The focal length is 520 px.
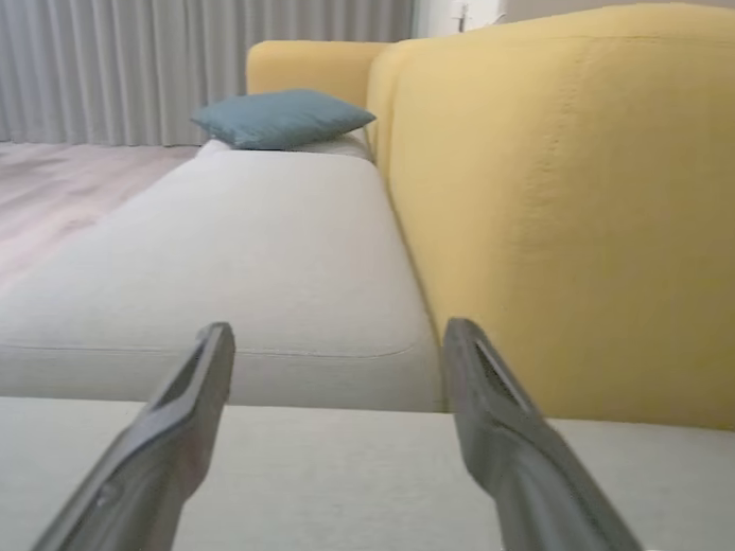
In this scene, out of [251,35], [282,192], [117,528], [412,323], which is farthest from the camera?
[251,35]

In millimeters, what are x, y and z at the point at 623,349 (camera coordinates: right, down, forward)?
(233, 68, 491)

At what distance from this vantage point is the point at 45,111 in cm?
344.5

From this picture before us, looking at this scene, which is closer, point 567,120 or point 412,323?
point 567,120

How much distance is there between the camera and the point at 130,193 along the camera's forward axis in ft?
7.842

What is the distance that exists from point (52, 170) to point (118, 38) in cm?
108.5

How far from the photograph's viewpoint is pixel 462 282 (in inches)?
22.73

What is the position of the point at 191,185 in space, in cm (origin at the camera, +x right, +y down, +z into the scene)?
(-36.6, -18.6, 107.1)

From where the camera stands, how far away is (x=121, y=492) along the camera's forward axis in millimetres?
68

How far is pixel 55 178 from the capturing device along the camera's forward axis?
8.543ft

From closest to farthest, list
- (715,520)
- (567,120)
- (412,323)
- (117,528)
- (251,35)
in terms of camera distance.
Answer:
(117,528), (715,520), (567,120), (412,323), (251,35)

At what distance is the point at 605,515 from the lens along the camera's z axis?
68 mm

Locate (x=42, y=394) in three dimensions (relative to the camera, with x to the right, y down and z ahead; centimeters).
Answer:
(-34.4, 12.7, 52.5)

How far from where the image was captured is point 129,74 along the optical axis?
3.397m

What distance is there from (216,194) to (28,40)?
10.768 feet

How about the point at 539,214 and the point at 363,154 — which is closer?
the point at 539,214

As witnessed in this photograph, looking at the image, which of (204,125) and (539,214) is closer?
(539,214)

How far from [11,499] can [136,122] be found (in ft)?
12.153

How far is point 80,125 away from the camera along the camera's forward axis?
350.2cm

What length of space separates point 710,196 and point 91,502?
0.497 metres

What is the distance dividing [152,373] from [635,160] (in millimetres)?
493

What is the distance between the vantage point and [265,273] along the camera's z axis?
662mm

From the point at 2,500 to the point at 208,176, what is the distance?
946mm
